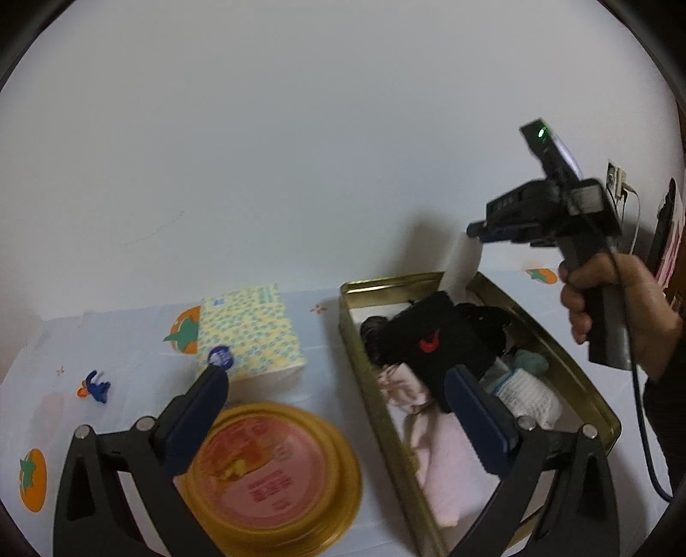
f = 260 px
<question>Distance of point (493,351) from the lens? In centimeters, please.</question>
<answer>Approx. 20.8 cm.</answer>
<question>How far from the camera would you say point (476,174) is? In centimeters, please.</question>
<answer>Approx. 30.8 cm.</answer>
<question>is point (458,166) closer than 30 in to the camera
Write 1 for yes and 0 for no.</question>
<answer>1</answer>
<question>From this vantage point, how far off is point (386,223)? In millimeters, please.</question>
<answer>Approx. 332 mm.</answer>
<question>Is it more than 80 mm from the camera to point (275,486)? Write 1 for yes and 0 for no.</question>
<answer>1</answer>
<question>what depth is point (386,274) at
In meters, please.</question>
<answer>Approx. 0.377 m.</answer>
